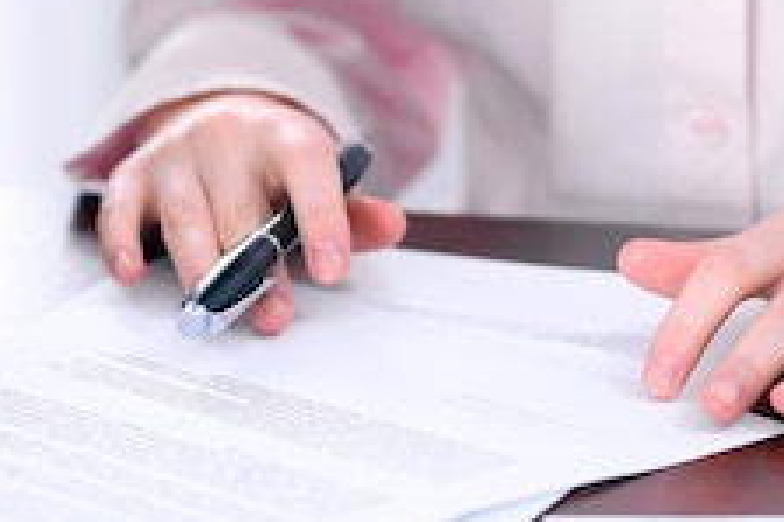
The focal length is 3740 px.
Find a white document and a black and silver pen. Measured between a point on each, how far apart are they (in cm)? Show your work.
White document: at (183, 446), depth ≈ 94.7 cm
Black and silver pen: at (253, 261), depth ≈ 105.7 cm
Difference in the image plane ≈ 5.7 cm
Depth difference = 105.7 − 94.7 = 11.0 cm
Distance = √(difference in the image plane² + depth difference²) = √(5.7² + 11.0²) = 12.4 cm
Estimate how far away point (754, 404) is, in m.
0.999
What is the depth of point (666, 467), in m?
0.949
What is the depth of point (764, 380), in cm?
98.7
